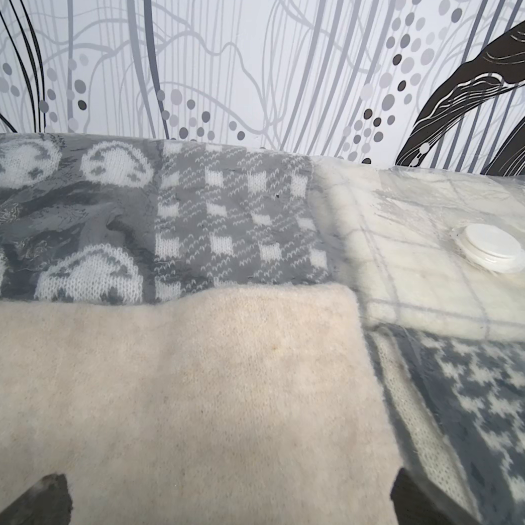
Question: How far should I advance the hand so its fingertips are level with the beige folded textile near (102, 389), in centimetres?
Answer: Looks like 5.8 centimetres.

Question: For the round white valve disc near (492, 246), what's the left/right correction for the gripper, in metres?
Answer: 0.196 metres to the right to line up with the round white valve disc near (492, 246).

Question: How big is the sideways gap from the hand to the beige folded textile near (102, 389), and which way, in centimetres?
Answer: Around 5.6 centimetres to the left.

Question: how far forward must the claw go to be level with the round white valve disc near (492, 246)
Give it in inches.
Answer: Close to 6.9 inches.

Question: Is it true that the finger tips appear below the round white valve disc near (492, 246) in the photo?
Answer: Yes.

